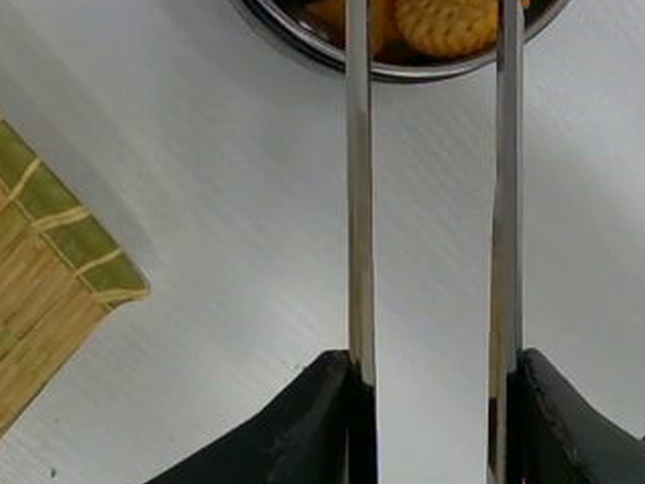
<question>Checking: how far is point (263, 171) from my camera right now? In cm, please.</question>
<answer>28.8</answer>
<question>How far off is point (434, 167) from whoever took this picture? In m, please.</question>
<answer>0.296</answer>
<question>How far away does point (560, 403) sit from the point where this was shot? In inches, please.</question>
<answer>4.3</answer>
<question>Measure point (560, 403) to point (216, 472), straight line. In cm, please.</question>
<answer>5.0</answer>
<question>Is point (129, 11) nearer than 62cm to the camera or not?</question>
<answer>yes</answer>
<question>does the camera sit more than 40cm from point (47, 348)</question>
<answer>no</answer>
